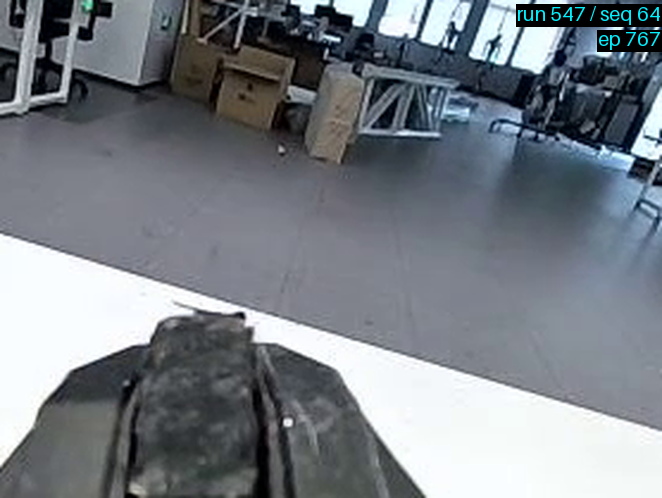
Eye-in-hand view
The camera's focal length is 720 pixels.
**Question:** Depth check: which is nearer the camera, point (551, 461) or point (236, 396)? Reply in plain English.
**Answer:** Point (236, 396) is closest.

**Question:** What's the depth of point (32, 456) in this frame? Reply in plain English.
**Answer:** It's 6.2 centimetres away.

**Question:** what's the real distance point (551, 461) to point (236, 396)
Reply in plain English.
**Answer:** About 37.1 centimetres.

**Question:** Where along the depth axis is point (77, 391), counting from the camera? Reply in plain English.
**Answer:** I'd estimate 7.1 centimetres.

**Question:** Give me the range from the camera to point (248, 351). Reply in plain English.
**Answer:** Looks like 8.1 centimetres.

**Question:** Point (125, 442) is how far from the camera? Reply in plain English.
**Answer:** Close to 6.6 centimetres.

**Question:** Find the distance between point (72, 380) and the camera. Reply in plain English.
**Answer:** 7.4 centimetres or so.

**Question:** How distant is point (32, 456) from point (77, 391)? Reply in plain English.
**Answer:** Around 1.1 centimetres.

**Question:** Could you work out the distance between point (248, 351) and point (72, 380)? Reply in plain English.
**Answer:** I'd say 2.0 centimetres.

